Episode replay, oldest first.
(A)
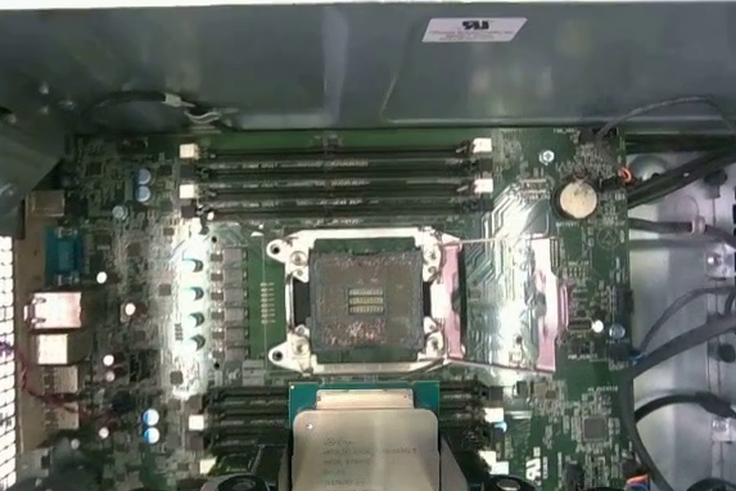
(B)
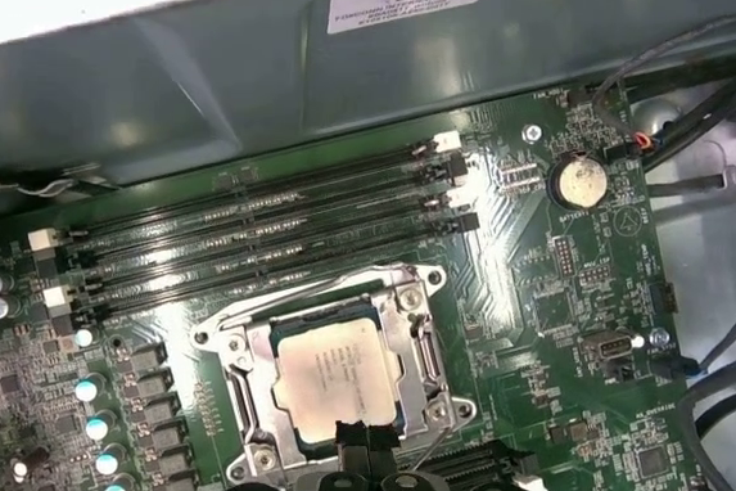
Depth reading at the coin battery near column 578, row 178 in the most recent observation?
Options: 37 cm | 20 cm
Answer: 20 cm
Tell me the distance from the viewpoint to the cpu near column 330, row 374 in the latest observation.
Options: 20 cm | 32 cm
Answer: 20 cm
